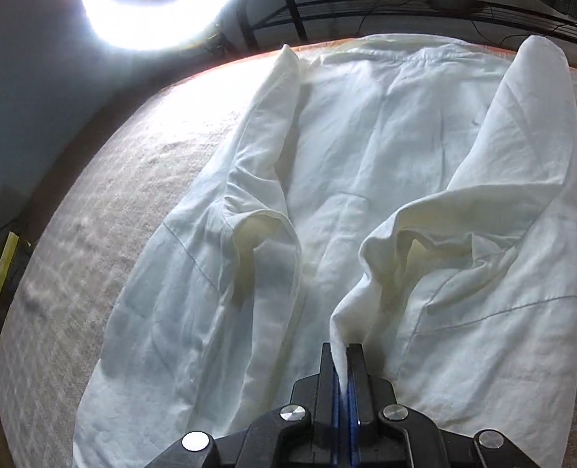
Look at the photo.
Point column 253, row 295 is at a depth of 0.154m.
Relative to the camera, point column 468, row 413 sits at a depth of 0.089m.
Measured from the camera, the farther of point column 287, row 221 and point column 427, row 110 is point column 427, row 110.
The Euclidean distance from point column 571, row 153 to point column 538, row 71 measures 0.061m.
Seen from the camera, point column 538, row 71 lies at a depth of 0.130m.
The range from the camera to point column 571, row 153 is 0.114m.
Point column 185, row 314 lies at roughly 0.167m from the camera.
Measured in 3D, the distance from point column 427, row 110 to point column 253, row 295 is 0.172m.
